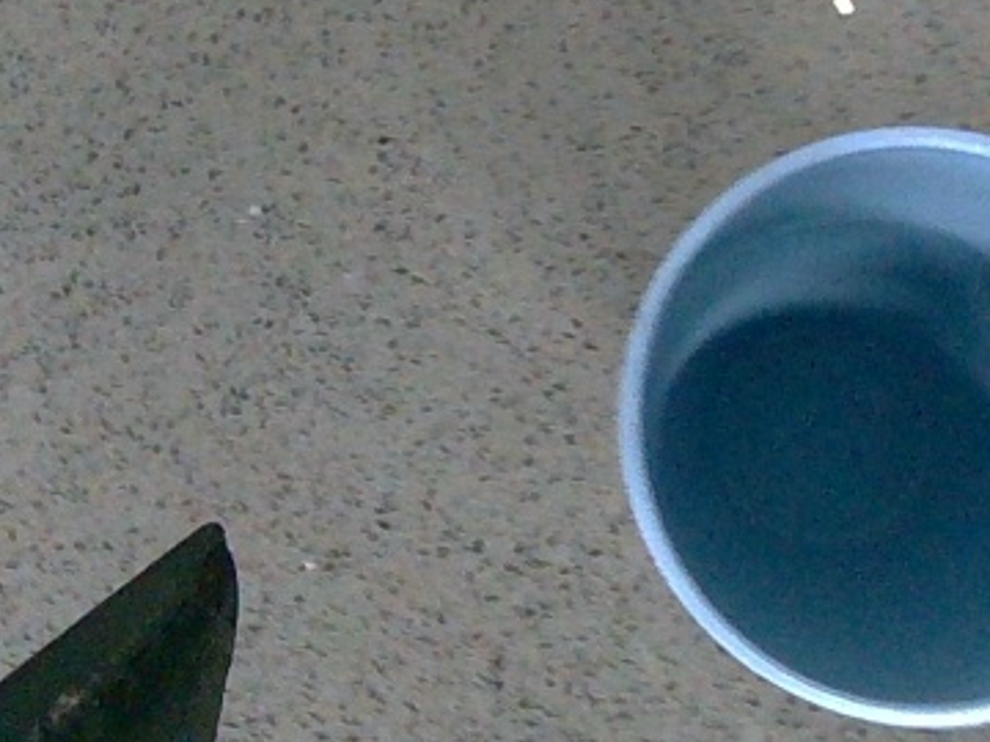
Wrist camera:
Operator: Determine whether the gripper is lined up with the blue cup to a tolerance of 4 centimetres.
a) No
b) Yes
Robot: a) No
